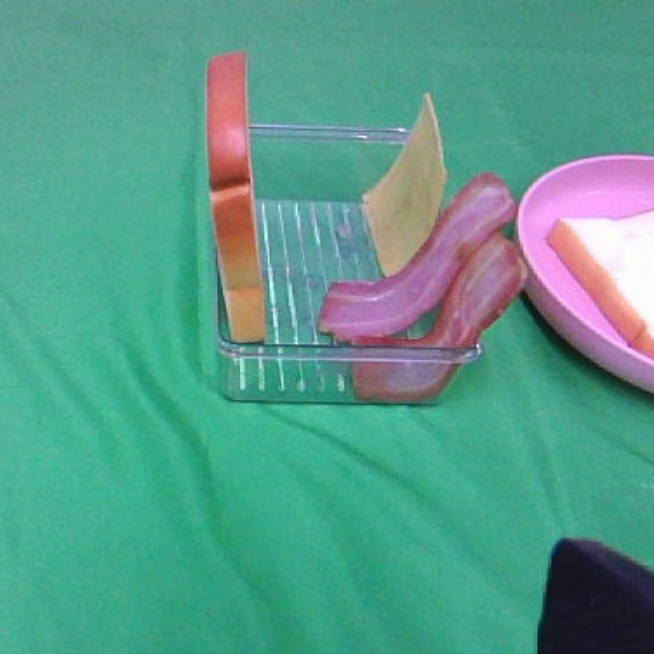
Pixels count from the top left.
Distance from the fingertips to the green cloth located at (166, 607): 0.27 metres.
